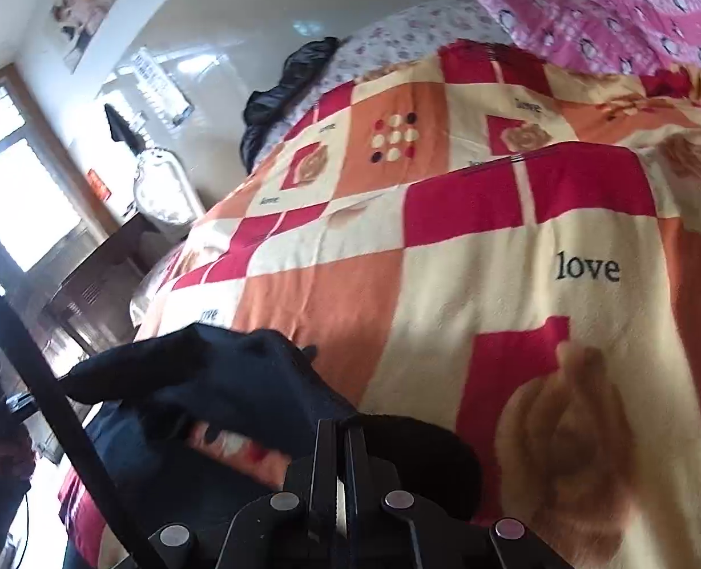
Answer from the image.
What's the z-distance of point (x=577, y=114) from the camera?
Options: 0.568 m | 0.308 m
0.568 m
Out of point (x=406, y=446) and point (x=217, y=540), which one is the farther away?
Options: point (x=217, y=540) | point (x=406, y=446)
point (x=406, y=446)
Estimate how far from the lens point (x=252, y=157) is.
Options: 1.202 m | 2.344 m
1.202 m
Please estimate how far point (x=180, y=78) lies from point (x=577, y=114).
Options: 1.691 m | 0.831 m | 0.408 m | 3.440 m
1.691 m
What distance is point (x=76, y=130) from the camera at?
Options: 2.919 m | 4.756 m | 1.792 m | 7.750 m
1.792 m
